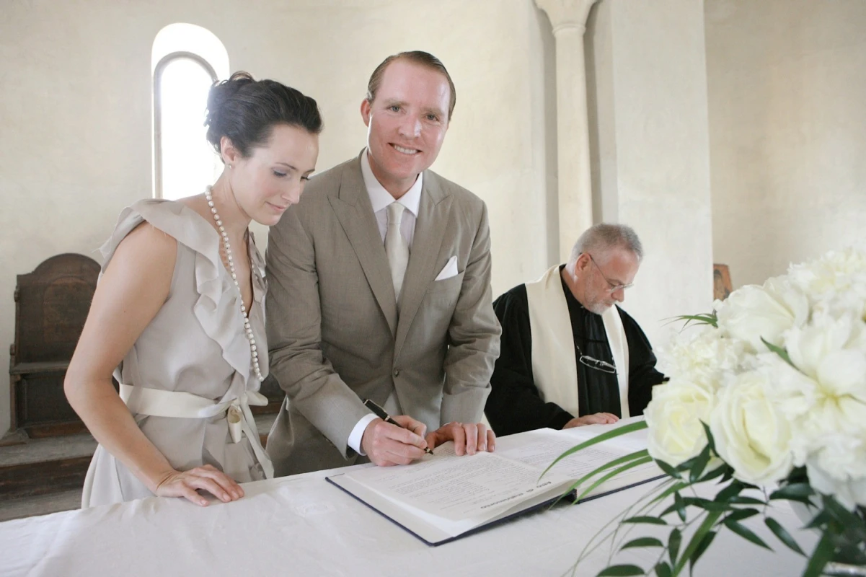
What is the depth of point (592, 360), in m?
3.422
